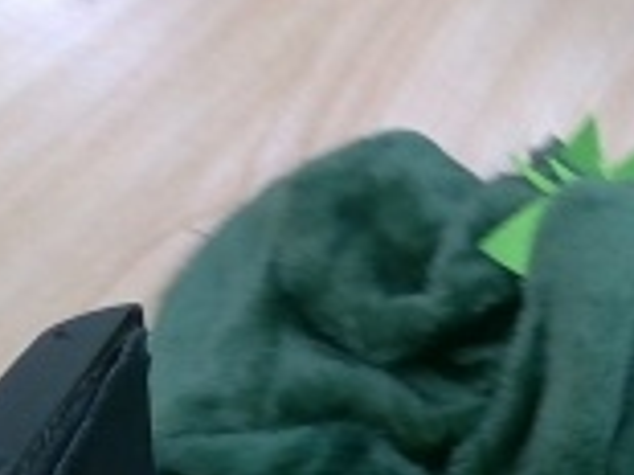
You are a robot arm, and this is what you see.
**The cloth at [443, 440] closer than point [10, 317]? Format: JSON**
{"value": true}

**Please estimate how far point [2, 96] lies from the cloth at [443, 440]. (in m) Format: JSON**
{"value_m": 0.20}

**Point [161, 296] farther than point [59, 415] by, in m? Format: JSON**
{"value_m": 0.18}

**Please give distance of point [10, 317] from point [460, 14]. (in m) Format: JSON**
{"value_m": 0.18}

**What is the distance between the camera and point [460, 14], in m? Format: JSON**
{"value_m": 0.31}

**What's the distance to point [521, 374] from the camera position, in m? Format: JSON**
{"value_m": 0.15}

**Could you tell me how far apart point [161, 296] and point [26, 92] really are, in m? Format: JSON**
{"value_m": 0.09}

**What is the distance between the camera and point [2, 96], in m? Format: JSON**
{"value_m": 0.29}

